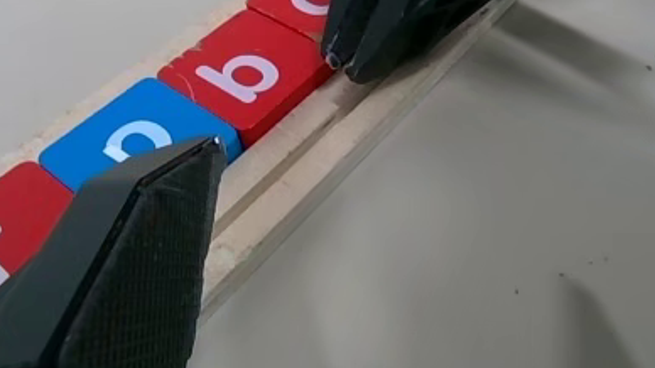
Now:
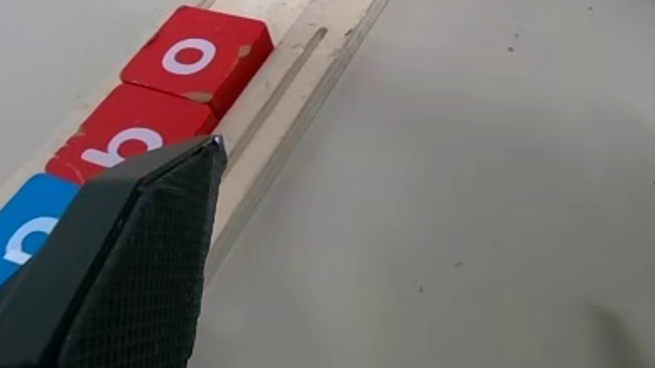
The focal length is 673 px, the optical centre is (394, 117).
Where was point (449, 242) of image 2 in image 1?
[557, 248]
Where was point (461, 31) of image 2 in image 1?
[600, 37]
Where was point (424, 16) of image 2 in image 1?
[562, 13]
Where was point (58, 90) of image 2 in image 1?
[178, 3]
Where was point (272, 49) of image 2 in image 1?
hidden
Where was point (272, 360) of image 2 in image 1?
[353, 322]
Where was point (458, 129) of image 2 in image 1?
[582, 135]
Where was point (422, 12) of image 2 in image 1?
[561, 9]
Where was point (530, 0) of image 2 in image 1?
out of view
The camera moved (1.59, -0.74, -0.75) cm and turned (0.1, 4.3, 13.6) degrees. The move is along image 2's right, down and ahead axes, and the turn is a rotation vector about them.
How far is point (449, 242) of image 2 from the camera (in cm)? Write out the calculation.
In image 1: (557, 248)
Lens distortion: small
With the camera's turn undone = (557, 248) rotated by (-0.1, -4.3, -13.6) degrees = (531, 212)
Parallax in x = 531 - 449 = 82 px
Pixels from centre = 531 - 394 = 137 px
Depth = (focal length × move right - pixels from centre × move ahead) / parallax = (673 × 1.59 - 137 × (-0.75)) / 82 = (1070.07 - (-102.75)) / 82 = 1172.82 / 82 = 14.3 cm
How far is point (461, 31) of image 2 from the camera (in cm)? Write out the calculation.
In image 1: (600, 37)
Lens distortion: small
With the camera's turn undone = (600, 37) rotated by (-0.1, -4.3, -13.6) degrees = (523, 0)
Parallax in x = 523 - 461 = 62 px
Pixels from centre = 523 - 394 = 129 px
Depth = (focal length × move right - pixels from centre × move ahead) / parallax = (673 × 1.59 - 129 × (-0.75)) / 62 = (1070.07 - (-96.75)) / 62 = 1166.82 / 62 = 18.8 cm
